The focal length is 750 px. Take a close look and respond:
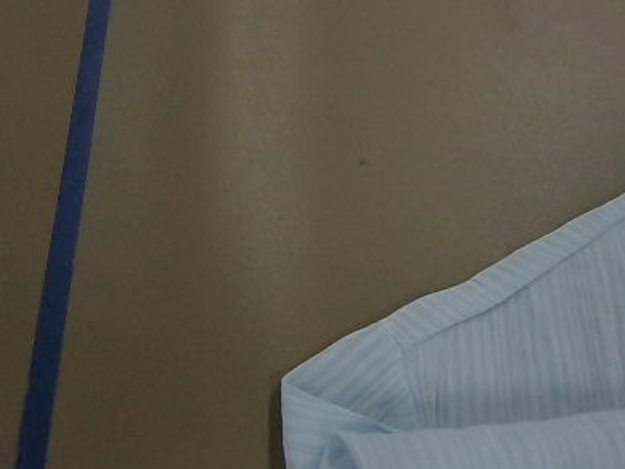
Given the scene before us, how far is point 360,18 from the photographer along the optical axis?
1.179 feet

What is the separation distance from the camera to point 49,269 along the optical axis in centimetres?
29.8

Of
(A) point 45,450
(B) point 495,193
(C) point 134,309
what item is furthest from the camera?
(B) point 495,193

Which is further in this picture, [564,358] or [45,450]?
[564,358]

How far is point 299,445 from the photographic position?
10.82 inches

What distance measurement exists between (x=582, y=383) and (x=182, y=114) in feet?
0.66

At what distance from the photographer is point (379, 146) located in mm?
331

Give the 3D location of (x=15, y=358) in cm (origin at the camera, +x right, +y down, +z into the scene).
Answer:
(-10.7, 4.5, 28.3)

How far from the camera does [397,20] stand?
361 mm

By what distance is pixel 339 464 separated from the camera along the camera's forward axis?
0.27 meters

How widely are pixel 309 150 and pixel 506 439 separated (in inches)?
5.66

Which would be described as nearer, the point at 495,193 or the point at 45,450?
the point at 45,450

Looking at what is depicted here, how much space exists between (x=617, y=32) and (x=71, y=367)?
0.30 m

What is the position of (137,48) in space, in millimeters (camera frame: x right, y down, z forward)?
(-79, -84, 341)

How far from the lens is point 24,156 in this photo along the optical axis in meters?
0.32

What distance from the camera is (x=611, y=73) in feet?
1.18

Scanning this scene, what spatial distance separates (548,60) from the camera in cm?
35.9

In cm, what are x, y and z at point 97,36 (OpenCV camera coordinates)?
(-9.7, -9.0, 34.2)

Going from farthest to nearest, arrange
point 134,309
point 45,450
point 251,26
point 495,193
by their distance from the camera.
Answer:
point 251,26, point 495,193, point 134,309, point 45,450

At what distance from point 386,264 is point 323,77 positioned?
0.10m

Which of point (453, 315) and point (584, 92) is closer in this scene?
point (453, 315)

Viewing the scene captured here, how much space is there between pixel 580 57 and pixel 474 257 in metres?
0.13
